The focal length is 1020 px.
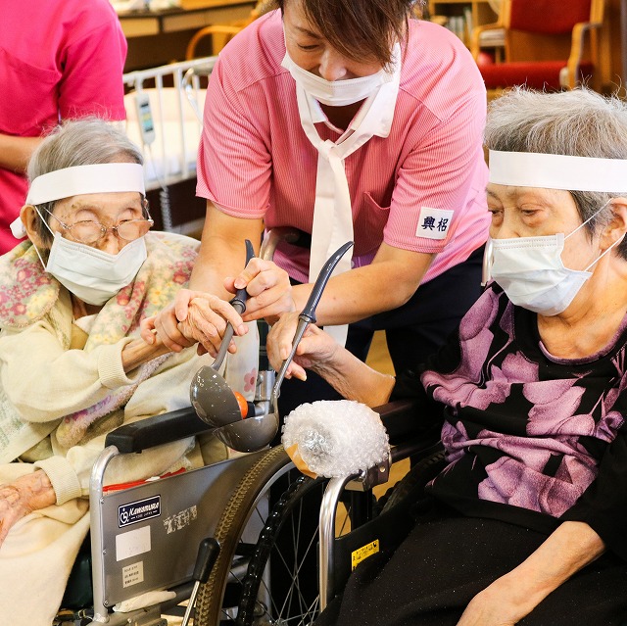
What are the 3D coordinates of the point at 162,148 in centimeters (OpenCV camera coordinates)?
(-64, -70, 434)

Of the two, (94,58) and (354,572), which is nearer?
(354,572)

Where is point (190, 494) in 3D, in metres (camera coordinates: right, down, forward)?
(-0.23, 0.34, 1.89)

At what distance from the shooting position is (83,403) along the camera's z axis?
6.24 feet

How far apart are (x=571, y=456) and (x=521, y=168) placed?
18.1 inches

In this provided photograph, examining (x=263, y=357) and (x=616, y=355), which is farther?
(x=263, y=357)

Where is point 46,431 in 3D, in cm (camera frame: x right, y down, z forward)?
(-53, 23, 201)

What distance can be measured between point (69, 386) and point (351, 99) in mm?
743

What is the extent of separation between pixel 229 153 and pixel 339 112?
0.75ft

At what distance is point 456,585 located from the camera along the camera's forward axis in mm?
1513

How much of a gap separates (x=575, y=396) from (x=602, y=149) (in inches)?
15.5

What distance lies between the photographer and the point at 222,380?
5.23 ft

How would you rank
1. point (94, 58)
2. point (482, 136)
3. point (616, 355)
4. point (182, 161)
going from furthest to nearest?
1. point (182, 161)
2. point (94, 58)
3. point (482, 136)
4. point (616, 355)

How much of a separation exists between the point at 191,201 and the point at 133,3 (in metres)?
2.16

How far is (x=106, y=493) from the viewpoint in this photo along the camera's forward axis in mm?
1751

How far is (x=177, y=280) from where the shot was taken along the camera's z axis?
2082mm

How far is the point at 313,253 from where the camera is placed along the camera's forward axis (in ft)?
6.63

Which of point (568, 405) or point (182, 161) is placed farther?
point (182, 161)

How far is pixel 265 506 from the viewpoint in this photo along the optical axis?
6.71 feet

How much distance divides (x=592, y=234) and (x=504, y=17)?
225 inches

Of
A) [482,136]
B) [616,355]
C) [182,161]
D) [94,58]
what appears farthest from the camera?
[182,161]

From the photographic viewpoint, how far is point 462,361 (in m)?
1.80

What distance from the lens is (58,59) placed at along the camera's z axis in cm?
238
